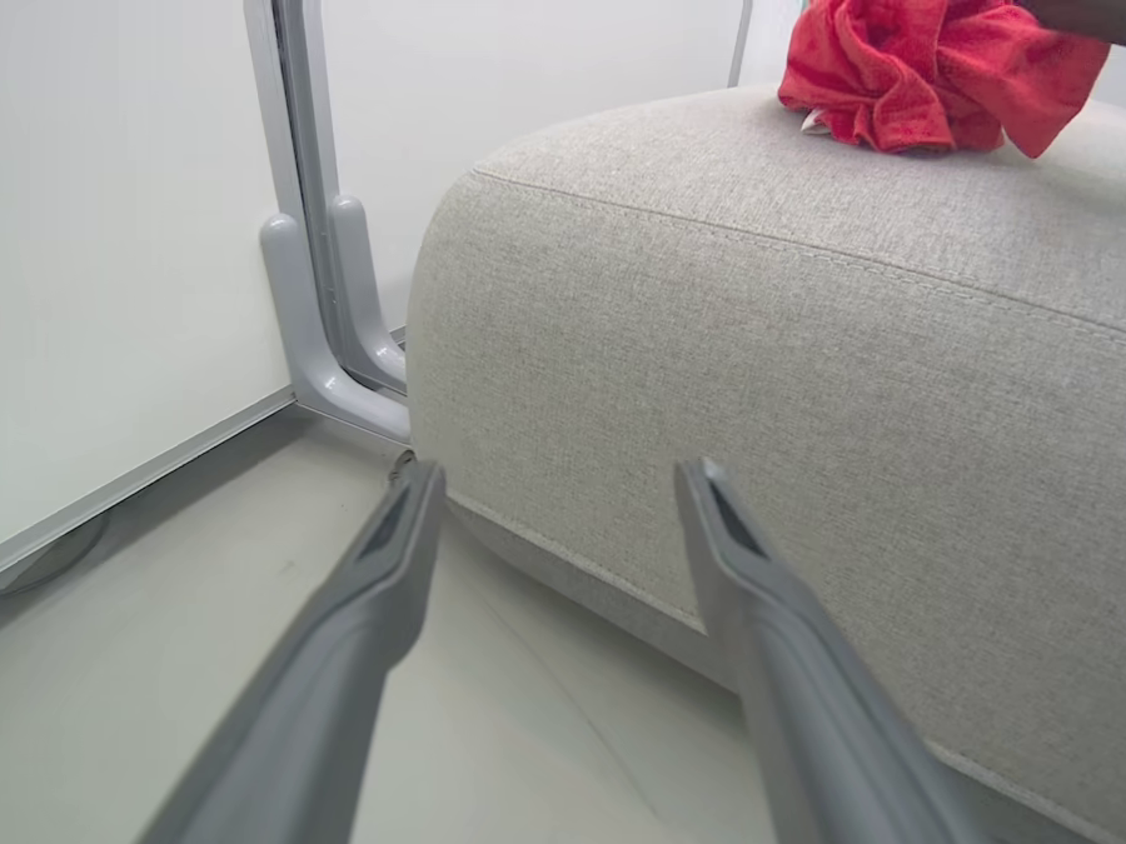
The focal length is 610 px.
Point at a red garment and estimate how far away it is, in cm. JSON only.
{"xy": [928, 63], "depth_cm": 29.9}
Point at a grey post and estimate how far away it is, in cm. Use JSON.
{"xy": [323, 249], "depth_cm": 59.7}
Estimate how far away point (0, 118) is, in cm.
34.2
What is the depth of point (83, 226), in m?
0.40
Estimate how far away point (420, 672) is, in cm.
45.3
